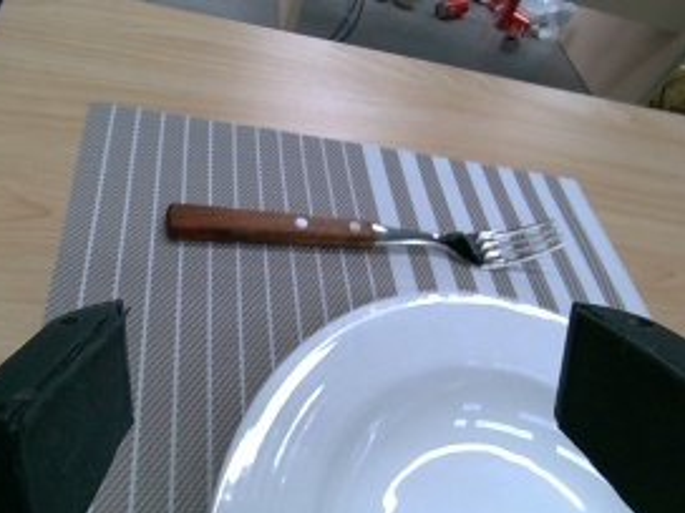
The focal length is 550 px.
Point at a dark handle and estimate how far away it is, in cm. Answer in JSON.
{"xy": [197, 222], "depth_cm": 24.1}
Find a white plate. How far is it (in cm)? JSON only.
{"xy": [409, 491], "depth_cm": 19.2}
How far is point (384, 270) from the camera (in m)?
0.267
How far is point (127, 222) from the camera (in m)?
0.245
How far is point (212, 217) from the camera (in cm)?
24.5
